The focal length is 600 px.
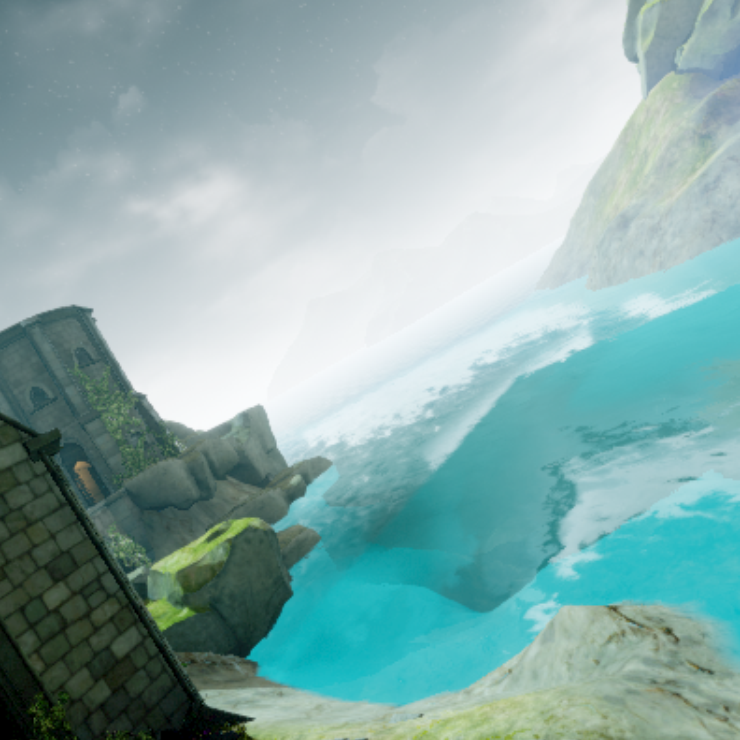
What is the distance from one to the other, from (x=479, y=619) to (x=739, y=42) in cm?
6051

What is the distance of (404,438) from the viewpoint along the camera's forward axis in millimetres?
71160

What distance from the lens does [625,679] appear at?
670 centimetres

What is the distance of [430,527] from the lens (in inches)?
1433

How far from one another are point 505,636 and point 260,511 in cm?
1864

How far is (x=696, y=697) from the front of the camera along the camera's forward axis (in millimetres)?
6386

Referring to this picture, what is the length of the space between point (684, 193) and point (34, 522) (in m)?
41.8

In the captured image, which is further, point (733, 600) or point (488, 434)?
point (488, 434)

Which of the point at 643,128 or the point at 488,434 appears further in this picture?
the point at 643,128

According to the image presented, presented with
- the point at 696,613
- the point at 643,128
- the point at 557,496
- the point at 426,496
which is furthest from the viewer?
the point at 643,128

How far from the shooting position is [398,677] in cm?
1113

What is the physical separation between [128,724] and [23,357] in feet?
84.3

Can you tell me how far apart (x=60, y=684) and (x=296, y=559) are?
12.9m

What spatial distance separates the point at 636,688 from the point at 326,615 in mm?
12506

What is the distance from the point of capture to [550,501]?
35547 mm

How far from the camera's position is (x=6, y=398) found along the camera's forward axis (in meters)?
28.4

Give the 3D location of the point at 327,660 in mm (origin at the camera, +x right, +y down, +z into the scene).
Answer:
(-1034, 7027, 13868)

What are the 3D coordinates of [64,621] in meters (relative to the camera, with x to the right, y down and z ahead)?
(-4.36, 3.60, 7.89)

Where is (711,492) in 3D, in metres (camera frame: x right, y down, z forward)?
(6.58, 2.45, 12.25)

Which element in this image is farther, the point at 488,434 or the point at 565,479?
the point at 488,434

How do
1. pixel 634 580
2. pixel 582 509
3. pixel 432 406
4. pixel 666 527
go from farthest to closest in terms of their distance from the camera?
pixel 432 406 → pixel 582 509 → pixel 666 527 → pixel 634 580

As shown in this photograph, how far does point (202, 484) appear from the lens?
29.5m

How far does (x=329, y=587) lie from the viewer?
63.4 ft
